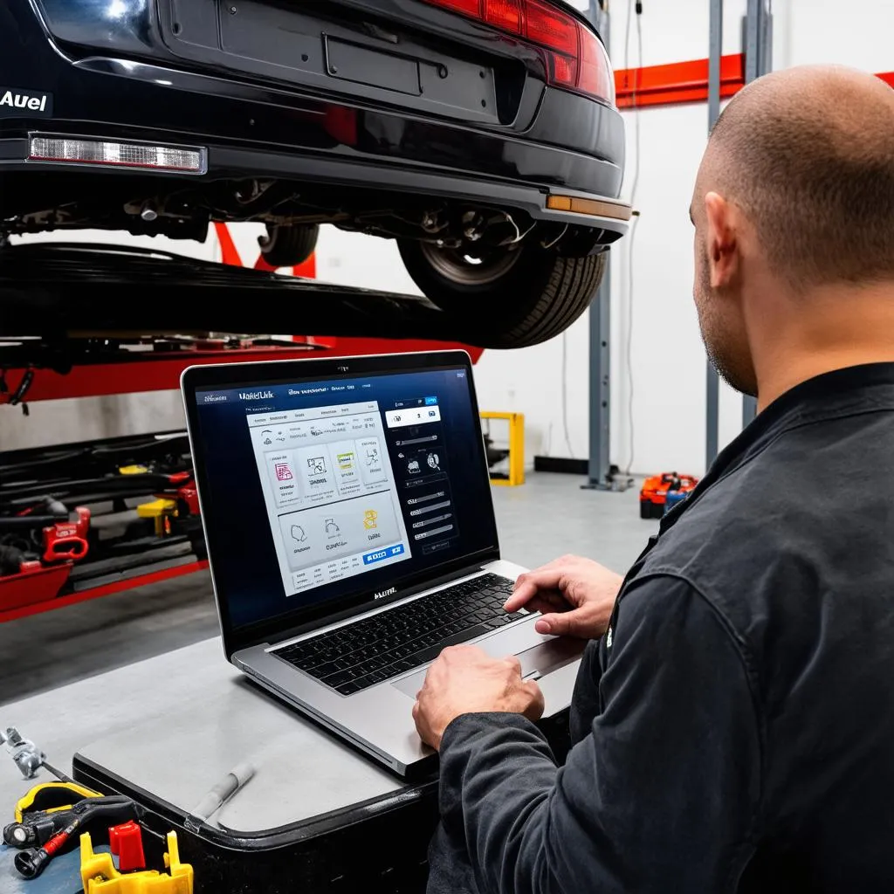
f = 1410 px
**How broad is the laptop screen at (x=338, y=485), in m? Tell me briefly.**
Maybe 0.29 metres.

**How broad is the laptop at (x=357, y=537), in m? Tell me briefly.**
Maybe 0.30 metres.

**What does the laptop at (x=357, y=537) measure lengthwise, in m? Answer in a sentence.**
I'd guess 0.44 metres.

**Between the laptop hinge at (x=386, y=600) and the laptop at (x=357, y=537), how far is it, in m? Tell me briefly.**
Roughly 0.08 metres in a straight line.

